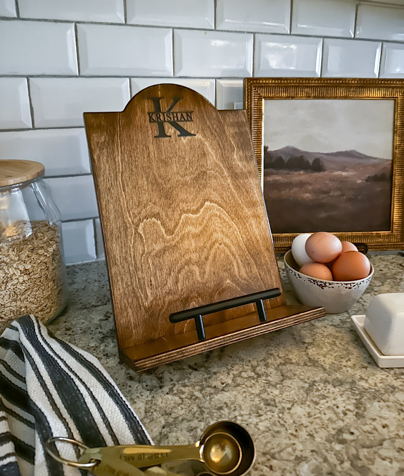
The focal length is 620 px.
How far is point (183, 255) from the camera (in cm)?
77.4
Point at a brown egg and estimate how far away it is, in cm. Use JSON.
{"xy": [351, 266], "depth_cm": 81.8}
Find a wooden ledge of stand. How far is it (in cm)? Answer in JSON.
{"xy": [216, 336], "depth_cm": 72.5}
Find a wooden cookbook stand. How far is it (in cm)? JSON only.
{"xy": [184, 227], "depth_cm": 77.9}
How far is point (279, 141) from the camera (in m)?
1.002
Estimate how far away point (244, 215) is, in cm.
81.7
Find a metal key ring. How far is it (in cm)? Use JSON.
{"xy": [68, 461], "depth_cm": 58.5}
